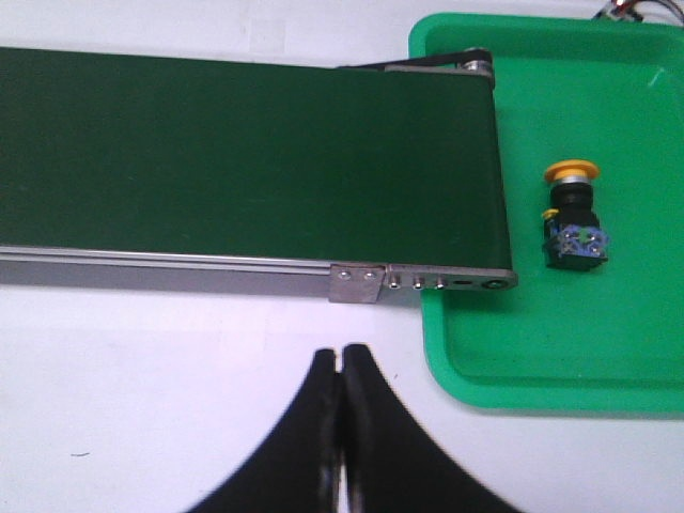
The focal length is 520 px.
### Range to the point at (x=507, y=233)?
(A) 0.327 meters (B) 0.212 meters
A

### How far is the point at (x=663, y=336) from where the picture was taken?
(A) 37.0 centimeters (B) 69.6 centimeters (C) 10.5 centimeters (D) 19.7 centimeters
A

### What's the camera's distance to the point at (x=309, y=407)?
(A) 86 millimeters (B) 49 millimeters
A

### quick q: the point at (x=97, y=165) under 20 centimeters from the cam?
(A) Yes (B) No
B

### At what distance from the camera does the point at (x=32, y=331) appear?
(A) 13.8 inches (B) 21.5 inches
A

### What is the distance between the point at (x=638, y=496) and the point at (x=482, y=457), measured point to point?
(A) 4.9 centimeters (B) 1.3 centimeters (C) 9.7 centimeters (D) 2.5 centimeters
C

